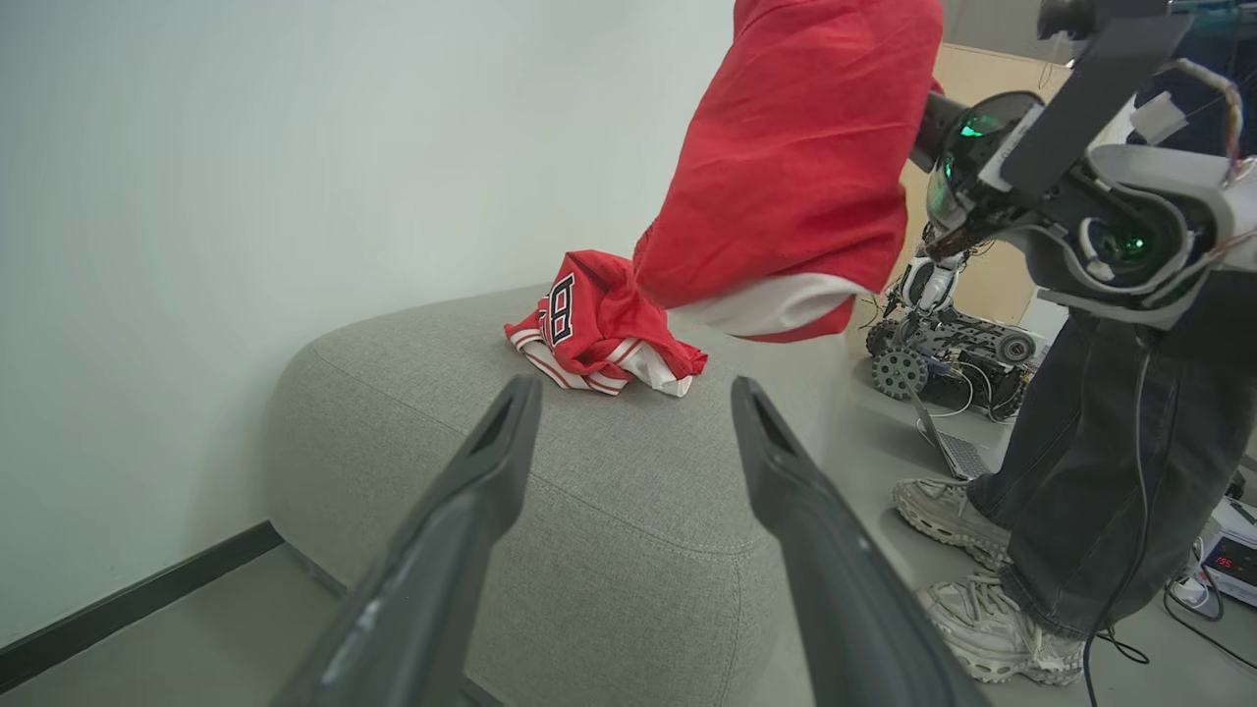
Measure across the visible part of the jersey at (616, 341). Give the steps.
True size ≈ 17.1 cm
Edges: (551, 286), (680, 396)
Size in the image = √((680 − 551)² + (396 − 286)²) = 170 px
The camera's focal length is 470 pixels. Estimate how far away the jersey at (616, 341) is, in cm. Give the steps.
Depth = focal length × true size ÷ size in the image = 470 × 17.1 ÷ 170 = 47.3 cm
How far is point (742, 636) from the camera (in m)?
0.350
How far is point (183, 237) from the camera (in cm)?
40.3
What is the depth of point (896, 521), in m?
0.997
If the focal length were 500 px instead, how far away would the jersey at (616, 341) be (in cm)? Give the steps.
Depth = focal length × true size ÷ size in the image = 500 × 17.1 ÷ 170 = 50.3 cm
